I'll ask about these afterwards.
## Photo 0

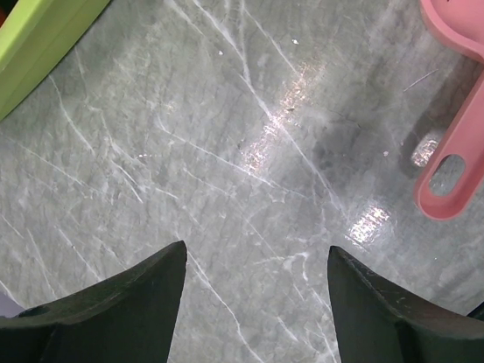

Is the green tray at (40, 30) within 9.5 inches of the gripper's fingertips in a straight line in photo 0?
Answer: yes
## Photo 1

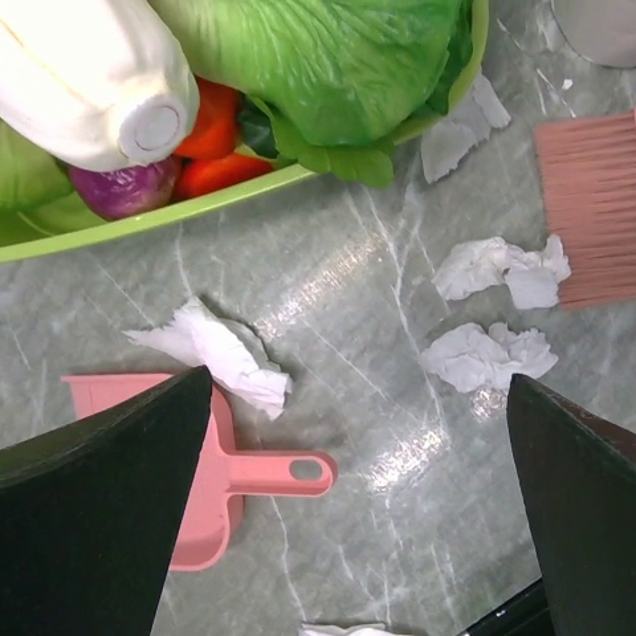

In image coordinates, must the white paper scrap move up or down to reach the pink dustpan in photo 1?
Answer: down
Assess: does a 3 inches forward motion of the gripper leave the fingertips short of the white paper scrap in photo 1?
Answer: yes
